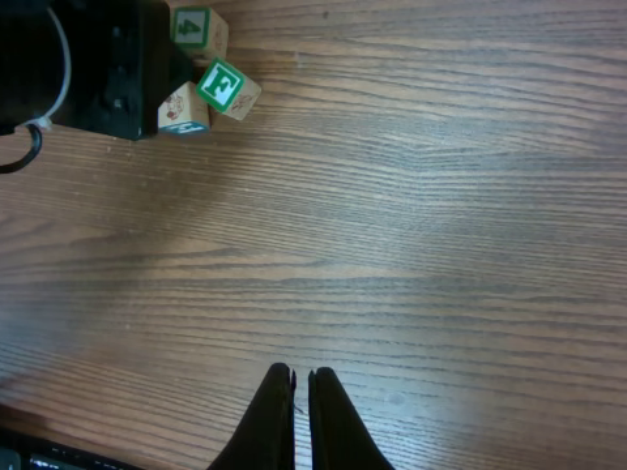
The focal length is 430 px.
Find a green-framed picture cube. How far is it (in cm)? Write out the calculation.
Pixel: (230, 92)
Opposite edges: (205, 74), (251, 106)
Size in pixels = √((251 − 205)² + (106 − 74)²) = 56 px
Real size ≈ 3.9 cm
Distance from the camera = focal length × real size ÷ size in pixels = 430 × 3.9 ÷ 56 = 29.9 cm
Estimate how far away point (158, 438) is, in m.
0.362
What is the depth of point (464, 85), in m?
0.286
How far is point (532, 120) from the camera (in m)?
0.277
